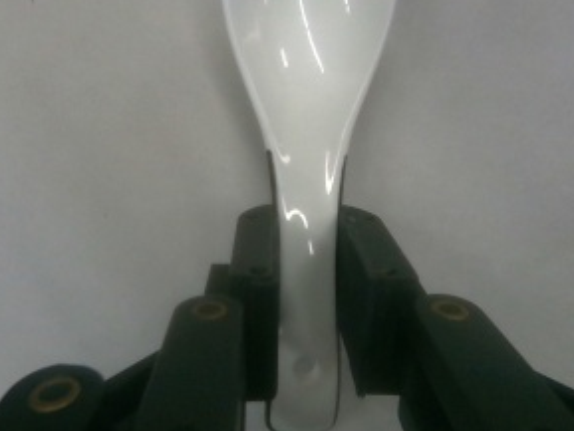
**Question:** From the viewpoint of this shot, is the white spoon at (x=308, y=100) under 5 centimetres away?
**Answer:** No

**Question:** I need the actual distance from the white spoon at (x=308, y=100) to the spot at (x=553, y=259), not the on-screen one. Roughly is fine.
**Answer:** ~8 centimetres

**Question:** In this picture, how far from the camera is the spot at (x=553, y=259)? Roughly is fine.
**Answer:** It's 12 centimetres away.

**Question:** Determine whether the spot at (x=394, y=306) is positioned farther from the camera than the spot at (x=360, y=52).
**Answer:** No

**Question:** What is the distance between the camera and the spot at (x=68, y=288)? Roughly is fine.
**Answer:** Depth: 12 centimetres.

**Question:** Which has the lower depth value, the spot at (x=332, y=20) or the spot at (x=414, y=360)?
**Answer:** Looks like the spot at (x=414, y=360).

**Question:** Let me know the depth of the spot at (x=189, y=106). Roughly is fine.
**Answer:** It's about 13 centimetres away.

